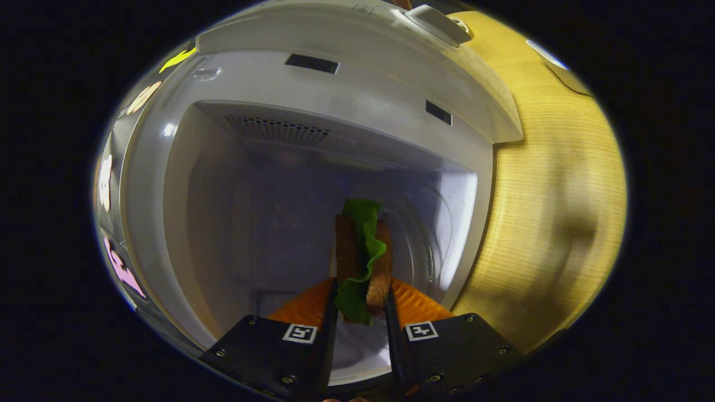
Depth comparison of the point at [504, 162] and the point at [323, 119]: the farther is the point at [504, 162].
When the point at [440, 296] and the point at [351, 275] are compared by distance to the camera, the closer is the point at [351, 275].
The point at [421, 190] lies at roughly 167 mm from the camera.
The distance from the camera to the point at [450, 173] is 136 mm.
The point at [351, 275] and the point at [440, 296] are 100 mm apart.
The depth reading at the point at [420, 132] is 86 mm.
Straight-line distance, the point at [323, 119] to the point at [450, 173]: 116 mm.
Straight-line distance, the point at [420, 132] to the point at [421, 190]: 91 mm.
